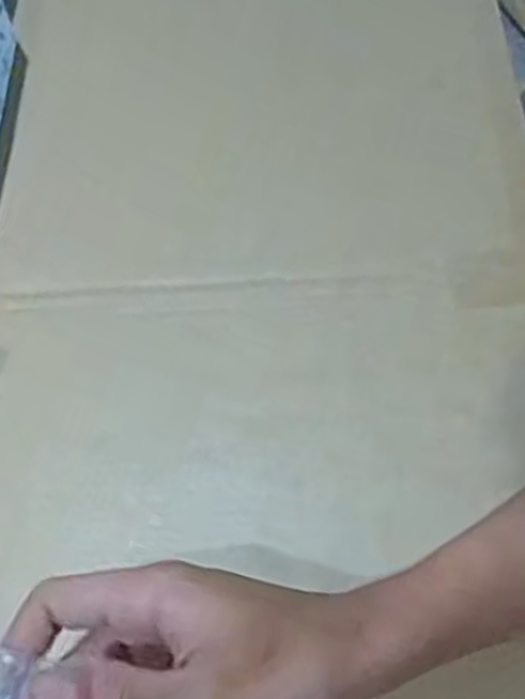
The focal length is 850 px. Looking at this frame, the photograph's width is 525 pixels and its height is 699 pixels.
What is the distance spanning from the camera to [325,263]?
1.747 feet

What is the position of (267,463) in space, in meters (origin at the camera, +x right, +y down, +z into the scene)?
(0.004, 0.061, 0.454)

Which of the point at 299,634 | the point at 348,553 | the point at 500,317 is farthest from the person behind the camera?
the point at 500,317

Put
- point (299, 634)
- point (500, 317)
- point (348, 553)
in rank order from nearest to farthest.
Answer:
point (299, 634) → point (348, 553) → point (500, 317)

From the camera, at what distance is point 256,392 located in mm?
484

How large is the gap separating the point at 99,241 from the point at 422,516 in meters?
0.27

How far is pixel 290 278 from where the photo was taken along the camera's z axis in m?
0.53

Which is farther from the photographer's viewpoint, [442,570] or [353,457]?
[353,457]

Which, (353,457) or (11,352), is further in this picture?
(11,352)

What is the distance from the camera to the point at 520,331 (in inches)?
19.13

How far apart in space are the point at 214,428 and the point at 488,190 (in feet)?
0.76

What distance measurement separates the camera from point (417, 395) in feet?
1.53

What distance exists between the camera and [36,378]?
1.663ft

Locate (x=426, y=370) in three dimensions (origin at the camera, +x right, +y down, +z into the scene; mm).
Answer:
(94, 13, 477)

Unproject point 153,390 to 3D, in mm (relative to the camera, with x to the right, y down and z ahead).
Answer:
(-60, 25, 500)

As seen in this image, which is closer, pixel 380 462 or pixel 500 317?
pixel 380 462

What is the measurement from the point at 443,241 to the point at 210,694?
0.33 metres

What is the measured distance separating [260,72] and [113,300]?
0.27m

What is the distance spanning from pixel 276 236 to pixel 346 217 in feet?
0.15

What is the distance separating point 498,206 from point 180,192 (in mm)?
206

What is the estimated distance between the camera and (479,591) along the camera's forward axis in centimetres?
32.8

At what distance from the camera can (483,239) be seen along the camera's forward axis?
1.715ft

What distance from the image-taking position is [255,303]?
20.48 inches
